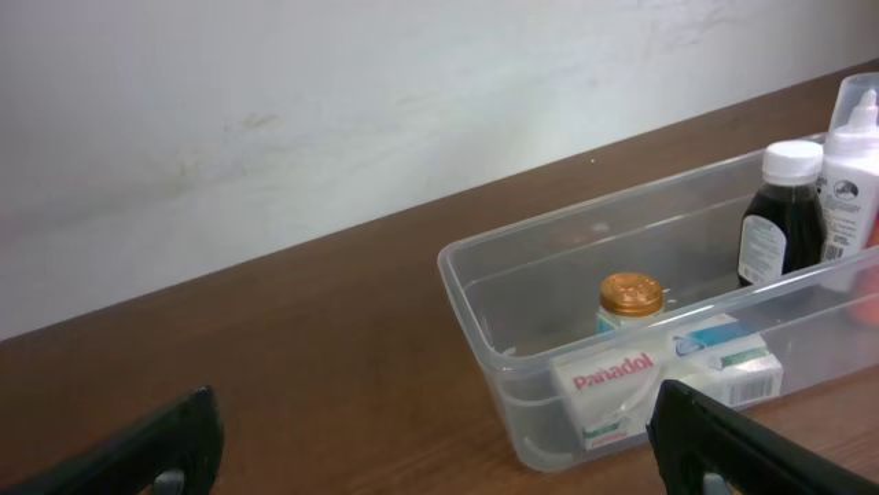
What distance along the pointing axis separates the jaws from the dark bottle at (783, 220)?
Options: 7.9 in | 4.5 in | 2.6 in | 13.6 in

7.9 in

how far in front of the tool tip is the white bottle at (849, 169), along the approach
Options: 14.2 in | 7.9 in

7.9 in

From the tips of the fingers, how far is it to the gold-lidded balm jar?
Options: 9.1 in | 3.1 in | 5.3 in | 15.5 in

9.1 in

How far across, left or right, is the white bottle at (849, 169) from the jaws?
Options: 10.1 in left | 10.1 in right

10.1 in right

Gripper needs to go left or right to reach the dark bottle at (783, 220)?
Options: left | right

right

